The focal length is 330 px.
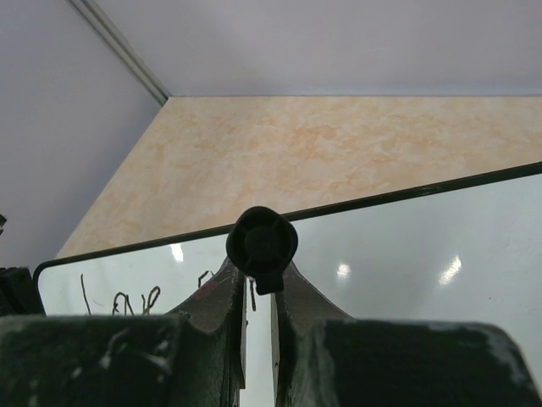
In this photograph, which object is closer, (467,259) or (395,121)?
(467,259)

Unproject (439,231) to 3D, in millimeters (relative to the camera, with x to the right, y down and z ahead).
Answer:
(91, 13, 178)

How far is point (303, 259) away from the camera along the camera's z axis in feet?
0.677

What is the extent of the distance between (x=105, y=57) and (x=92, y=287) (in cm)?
63.7

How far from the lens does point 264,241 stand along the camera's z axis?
0.082 metres

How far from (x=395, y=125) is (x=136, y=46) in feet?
1.916

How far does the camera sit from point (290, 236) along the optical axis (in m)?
0.082

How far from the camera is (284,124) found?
0.584m

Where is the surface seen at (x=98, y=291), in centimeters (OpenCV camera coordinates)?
(-14.4, 7.1, 27.6)

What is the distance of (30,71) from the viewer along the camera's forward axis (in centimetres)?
62.0

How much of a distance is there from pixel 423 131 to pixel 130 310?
0.423 meters

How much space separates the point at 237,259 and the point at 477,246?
0.148 metres

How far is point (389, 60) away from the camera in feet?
1.589

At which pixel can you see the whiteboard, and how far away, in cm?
[407,280], 18.8 cm

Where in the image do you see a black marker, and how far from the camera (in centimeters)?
[261, 242], 8.2 centimeters

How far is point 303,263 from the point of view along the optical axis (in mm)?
207

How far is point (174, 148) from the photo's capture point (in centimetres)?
68.7

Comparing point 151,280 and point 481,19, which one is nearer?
point 151,280

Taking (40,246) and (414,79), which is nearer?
(414,79)
